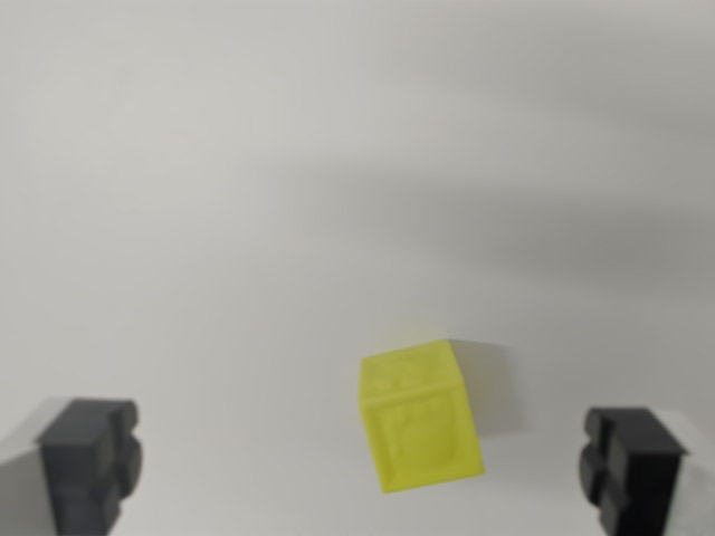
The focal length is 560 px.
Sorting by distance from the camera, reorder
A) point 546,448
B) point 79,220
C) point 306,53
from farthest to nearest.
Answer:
point 546,448 > point 79,220 > point 306,53

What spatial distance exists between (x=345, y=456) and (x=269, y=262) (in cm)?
12.8

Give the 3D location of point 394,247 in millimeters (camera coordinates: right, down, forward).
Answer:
(16, -13, 313)

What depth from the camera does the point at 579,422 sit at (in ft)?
1.10

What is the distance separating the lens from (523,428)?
0.34 metres

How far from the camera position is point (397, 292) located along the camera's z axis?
0.32 metres

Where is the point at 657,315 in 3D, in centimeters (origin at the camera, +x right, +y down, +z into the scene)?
(16.3, 2.6, 32.0)

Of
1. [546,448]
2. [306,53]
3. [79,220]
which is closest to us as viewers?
[306,53]

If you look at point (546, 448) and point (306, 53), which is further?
point (546, 448)

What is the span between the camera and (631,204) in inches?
12.00

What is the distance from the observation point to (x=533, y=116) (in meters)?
0.29

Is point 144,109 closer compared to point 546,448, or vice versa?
point 144,109

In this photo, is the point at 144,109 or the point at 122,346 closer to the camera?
the point at 144,109

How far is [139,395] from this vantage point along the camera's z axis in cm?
33.7

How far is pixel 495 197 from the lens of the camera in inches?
12.00

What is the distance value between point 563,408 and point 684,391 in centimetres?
6.9

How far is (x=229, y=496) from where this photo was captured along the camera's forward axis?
353 mm

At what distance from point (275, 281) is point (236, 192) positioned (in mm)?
54

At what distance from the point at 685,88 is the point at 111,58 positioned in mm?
293

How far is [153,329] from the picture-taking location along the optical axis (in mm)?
327

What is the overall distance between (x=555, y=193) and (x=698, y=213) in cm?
7.7

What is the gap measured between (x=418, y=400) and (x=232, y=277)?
0.405ft

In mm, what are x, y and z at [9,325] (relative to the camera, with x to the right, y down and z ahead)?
(-205, 32, 328)
